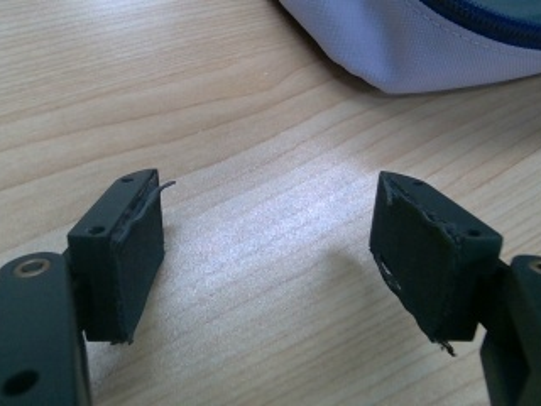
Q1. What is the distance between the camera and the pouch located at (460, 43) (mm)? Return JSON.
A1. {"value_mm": 119}

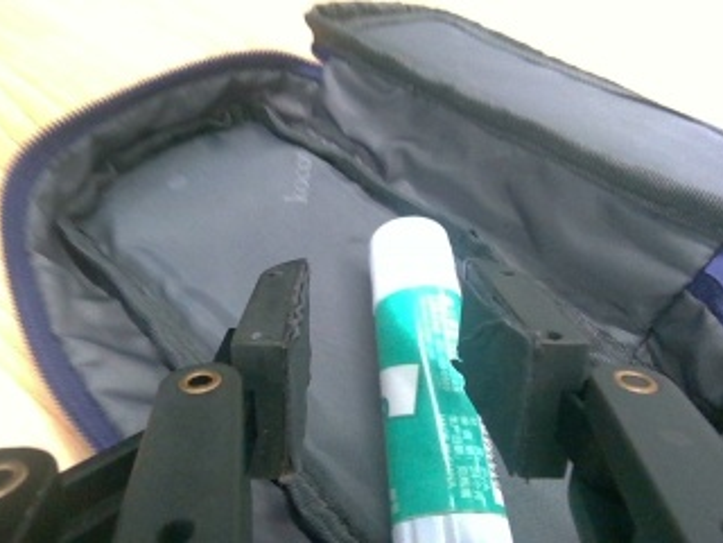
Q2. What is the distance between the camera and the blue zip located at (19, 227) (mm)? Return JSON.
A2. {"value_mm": 135}

